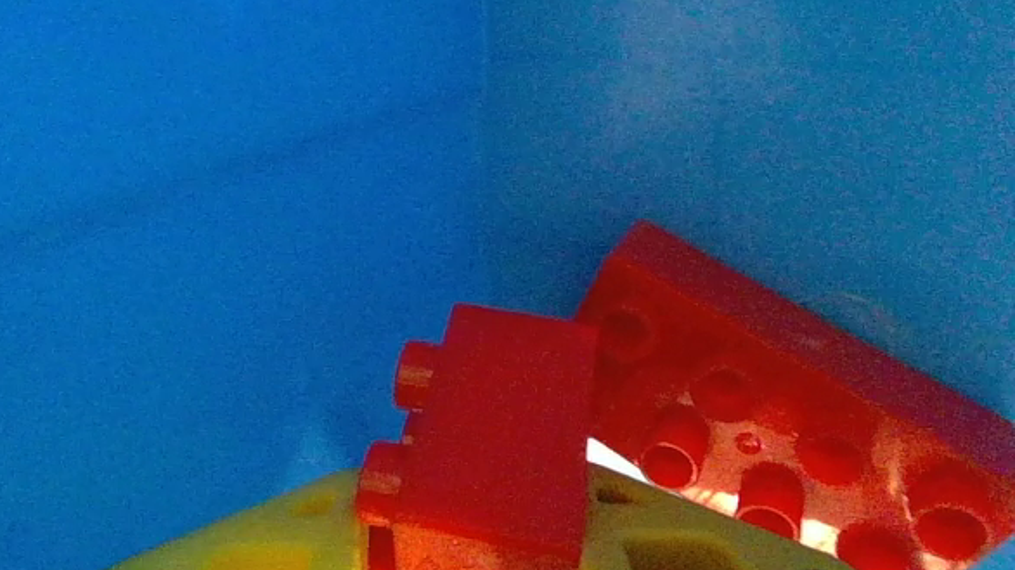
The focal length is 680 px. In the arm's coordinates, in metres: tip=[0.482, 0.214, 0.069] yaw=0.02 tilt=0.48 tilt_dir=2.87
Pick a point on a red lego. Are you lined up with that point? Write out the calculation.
Red lego: at (489, 428)
Where the gripper would land: (463, 505)
Gap right in the picture ≈ 0.008 m
Gap up in the picture ≈ 0.023 m
Picture right, in the arm's axes = (cos(yaw), sin(yaw)) = (cos(0.02), sin(0.02)) = (1.000, 0.020)
Picture up, in the arm's axes = (-sin(yaw), cos(yaw)) = (-0.020, 1.000)
Move = gap right × picture right + gap up × picture up = 0.008 × (1.000, 0.020) + 0.023 × (-0.020, 1.000) = (0.008, 0.023) m
Target = tip + move = (0.482, 0.214) + (0.008, 0.023) = (0.490, 0.237) m
Distance to move = √(0.008² + 0.023²) = 0.024 m
Lined up (within 0.02 m)? 0.024 ≥ 0.02, so no
